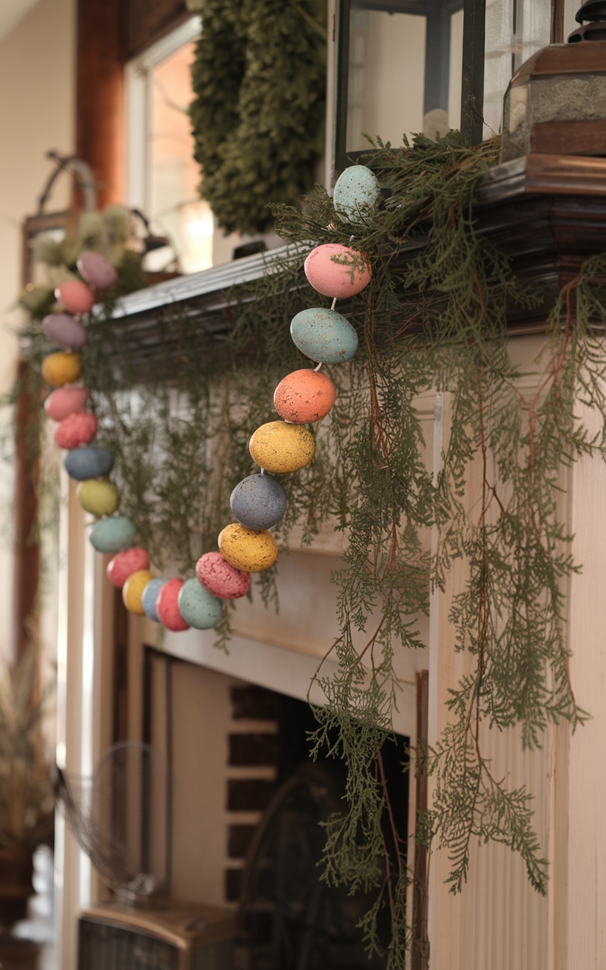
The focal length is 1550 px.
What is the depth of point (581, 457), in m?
1.206
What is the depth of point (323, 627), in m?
1.627
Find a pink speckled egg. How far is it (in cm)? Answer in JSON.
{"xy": [338, 270], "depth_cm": 119.8}
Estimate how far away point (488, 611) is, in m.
1.215
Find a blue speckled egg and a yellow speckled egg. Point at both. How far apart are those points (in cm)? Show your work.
Blue speckled egg: pixel (324, 336), depth ≈ 121.6 cm
Yellow speckled egg: pixel (281, 446), depth ≈ 125.6 cm
Offset across the image ≈ 9.2 cm
Depth offset = 125.6 - 121.6 = 4.0 cm
Straight-line distance = sqrt(offset across the image^2 + depth offset^2) = sqrt(9.2^2 + 4.0^2) = 10.0 cm
